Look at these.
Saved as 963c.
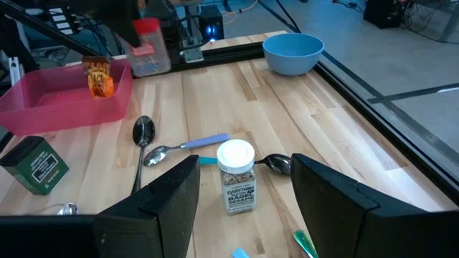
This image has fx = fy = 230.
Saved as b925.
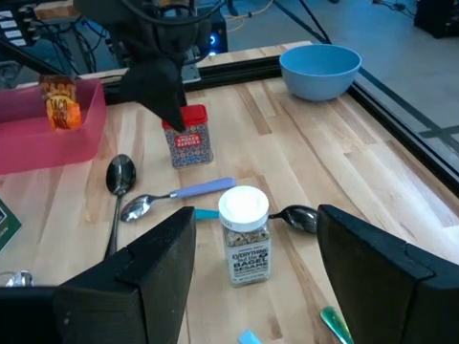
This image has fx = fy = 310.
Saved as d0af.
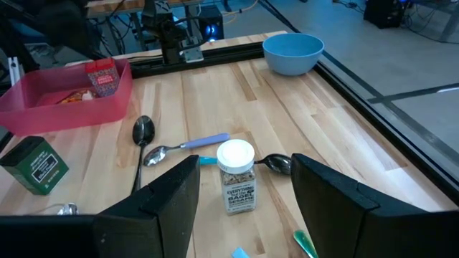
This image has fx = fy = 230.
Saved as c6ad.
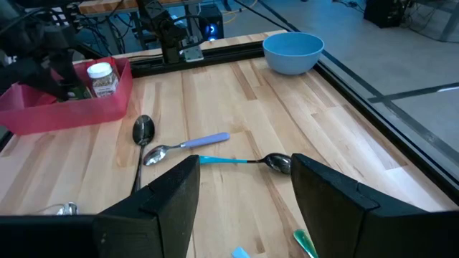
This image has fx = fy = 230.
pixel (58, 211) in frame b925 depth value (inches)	17.3
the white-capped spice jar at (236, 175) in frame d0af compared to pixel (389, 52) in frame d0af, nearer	white-capped spice jar at (236, 175) in frame d0af
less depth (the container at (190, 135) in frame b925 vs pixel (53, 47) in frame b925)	container at (190, 135) in frame b925
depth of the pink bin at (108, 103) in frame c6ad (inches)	18.8
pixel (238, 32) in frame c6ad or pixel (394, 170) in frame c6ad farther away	pixel (238, 32) in frame c6ad
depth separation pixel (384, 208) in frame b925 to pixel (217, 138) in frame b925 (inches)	5.7
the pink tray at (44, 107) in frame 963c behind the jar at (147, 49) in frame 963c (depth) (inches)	3.0
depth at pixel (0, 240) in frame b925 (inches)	15.5
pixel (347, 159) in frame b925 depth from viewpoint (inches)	18.5
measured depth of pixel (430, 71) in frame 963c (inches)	85.3
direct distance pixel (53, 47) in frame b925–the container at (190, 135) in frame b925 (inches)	60.1
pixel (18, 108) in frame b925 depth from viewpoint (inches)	23.9
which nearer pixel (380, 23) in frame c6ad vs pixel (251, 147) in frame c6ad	pixel (251, 147) in frame c6ad
